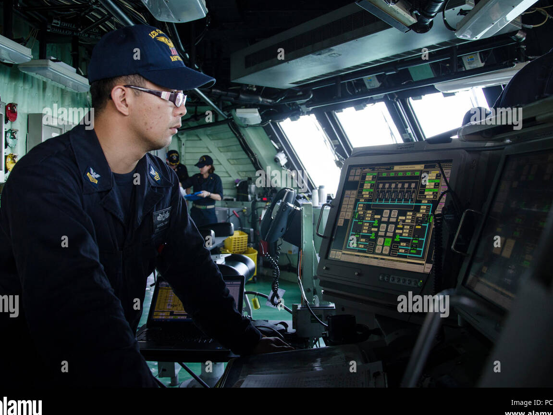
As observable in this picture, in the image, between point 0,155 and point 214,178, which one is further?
point 214,178

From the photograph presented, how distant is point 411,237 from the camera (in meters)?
1.49

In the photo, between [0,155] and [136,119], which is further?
[0,155]

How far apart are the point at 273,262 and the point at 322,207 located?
3.36 ft

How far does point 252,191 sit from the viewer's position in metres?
7.64

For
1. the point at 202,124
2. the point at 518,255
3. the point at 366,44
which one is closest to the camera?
the point at 518,255

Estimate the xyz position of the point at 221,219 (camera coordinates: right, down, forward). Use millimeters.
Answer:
(-1088, 236, 7267)

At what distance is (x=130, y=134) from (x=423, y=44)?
3165 mm

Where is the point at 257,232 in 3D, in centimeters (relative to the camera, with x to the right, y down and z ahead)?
(-38, 50, 719)

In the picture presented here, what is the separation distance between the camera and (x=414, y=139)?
17.6ft

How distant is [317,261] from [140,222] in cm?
132

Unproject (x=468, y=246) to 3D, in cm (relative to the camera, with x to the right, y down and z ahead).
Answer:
(67, 13, 125)

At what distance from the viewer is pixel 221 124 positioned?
7.82m

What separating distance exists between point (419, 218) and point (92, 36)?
474 cm

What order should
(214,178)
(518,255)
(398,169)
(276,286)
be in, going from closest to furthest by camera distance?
(518,255)
(398,169)
(276,286)
(214,178)

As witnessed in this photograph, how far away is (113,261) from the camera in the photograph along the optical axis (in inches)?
51.3

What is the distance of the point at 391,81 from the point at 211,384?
4.28 meters

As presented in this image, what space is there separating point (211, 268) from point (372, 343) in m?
0.69

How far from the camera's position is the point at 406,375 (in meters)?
0.69

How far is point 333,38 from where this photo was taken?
139 inches

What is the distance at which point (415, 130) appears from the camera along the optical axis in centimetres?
538

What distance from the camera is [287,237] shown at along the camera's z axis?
8.70ft
